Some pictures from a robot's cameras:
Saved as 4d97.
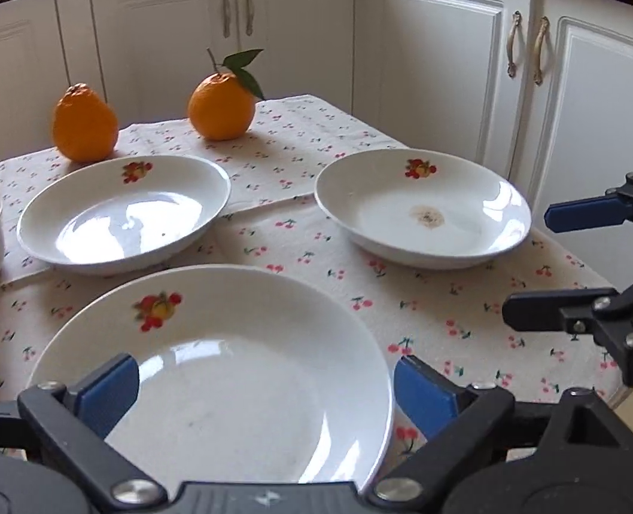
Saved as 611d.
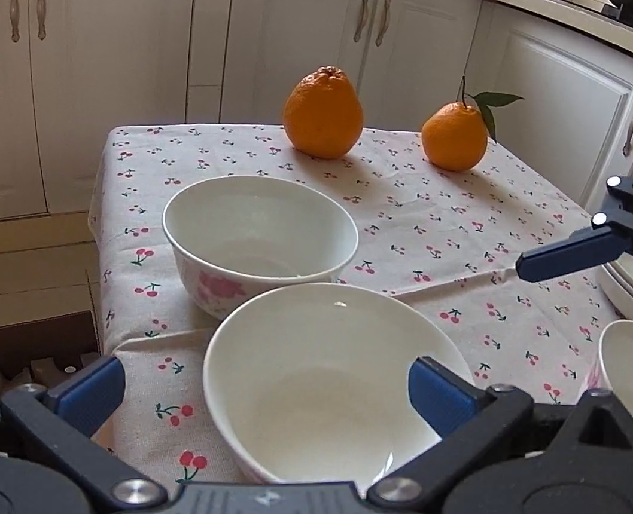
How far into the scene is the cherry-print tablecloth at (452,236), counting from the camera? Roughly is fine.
39 cm
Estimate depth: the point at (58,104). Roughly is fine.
86 cm
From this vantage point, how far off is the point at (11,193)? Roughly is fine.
93 cm
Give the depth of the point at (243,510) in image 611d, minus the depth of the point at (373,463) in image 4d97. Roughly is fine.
-12 cm
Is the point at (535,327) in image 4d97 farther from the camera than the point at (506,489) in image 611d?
yes
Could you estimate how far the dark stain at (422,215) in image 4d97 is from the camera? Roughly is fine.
38 cm
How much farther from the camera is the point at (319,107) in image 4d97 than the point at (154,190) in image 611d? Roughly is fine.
29 cm
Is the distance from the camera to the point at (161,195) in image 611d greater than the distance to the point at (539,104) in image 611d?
no
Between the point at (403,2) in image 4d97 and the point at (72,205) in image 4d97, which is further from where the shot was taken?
the point at (403,2) in image 4d97
